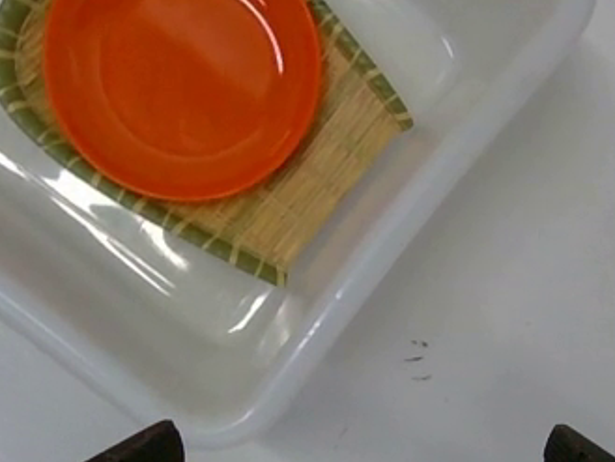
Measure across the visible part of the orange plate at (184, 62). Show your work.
Physical size: about 14.9 cm
Edge pixels: (45, 62), (320, 62)
Apparent size = 320 - 45 = 275 px
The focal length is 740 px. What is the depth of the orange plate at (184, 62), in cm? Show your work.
Distance = focal length * physical size / apparent size = 740 * 14.9 / 275 = 40.1 cm
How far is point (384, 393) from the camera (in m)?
0.476
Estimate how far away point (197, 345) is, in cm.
45.1
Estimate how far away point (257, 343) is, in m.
0.454
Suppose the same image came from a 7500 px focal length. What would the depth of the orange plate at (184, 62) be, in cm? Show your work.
Distance = focal length * physical size / apparent size = 7500 * 14.9 / 275 = 406.4 cm
